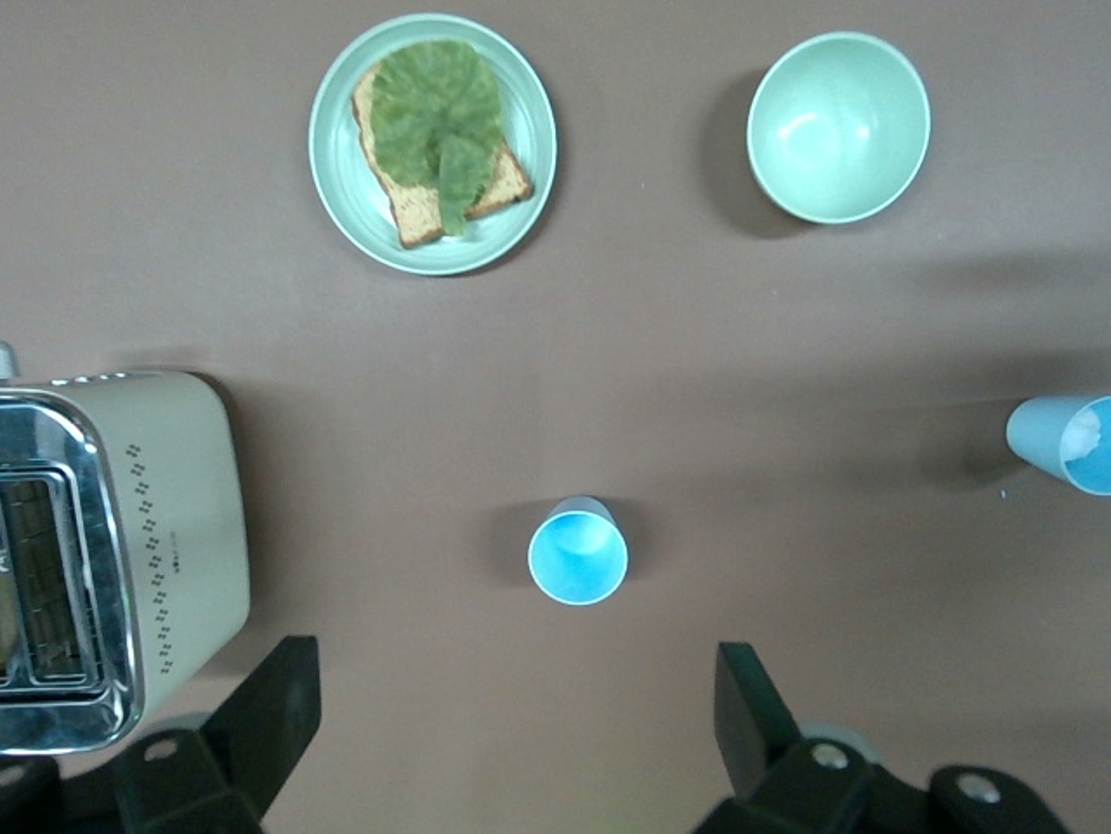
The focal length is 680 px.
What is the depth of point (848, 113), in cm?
52.9
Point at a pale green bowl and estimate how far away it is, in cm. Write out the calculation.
Location: (839, 117)
Edges: (749, 127), (929, 127)
Size in the image = 929 - 749 = 180 px
Actual size ≈ 13.1 cm
Distance from the camera = focal length · actual size / size in the image = 680 · 13.1 / 180 = 49.5 cm
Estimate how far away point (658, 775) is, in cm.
64.4
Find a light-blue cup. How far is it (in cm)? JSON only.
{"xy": [577, 551], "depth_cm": 58.7}
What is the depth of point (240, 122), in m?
0.557
